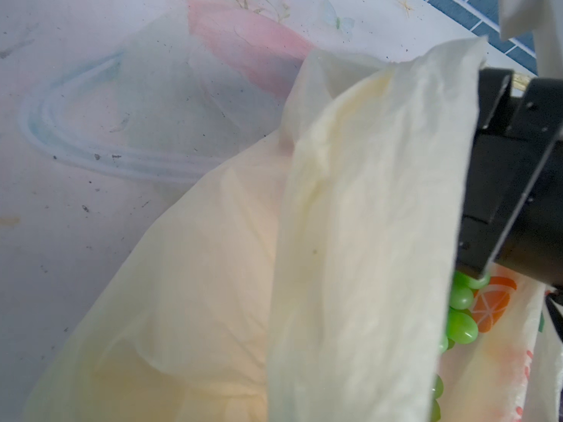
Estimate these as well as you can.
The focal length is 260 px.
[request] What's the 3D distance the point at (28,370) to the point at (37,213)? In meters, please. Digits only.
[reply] 0.070
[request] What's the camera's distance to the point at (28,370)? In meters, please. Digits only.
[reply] 0.121
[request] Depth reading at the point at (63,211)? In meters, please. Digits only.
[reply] 0.144
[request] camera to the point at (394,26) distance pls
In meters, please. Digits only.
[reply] 0.334
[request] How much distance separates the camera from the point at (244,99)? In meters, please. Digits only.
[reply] 0.207
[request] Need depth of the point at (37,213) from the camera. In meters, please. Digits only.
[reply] 0.139
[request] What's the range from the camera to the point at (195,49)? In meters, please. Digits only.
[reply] 0.202
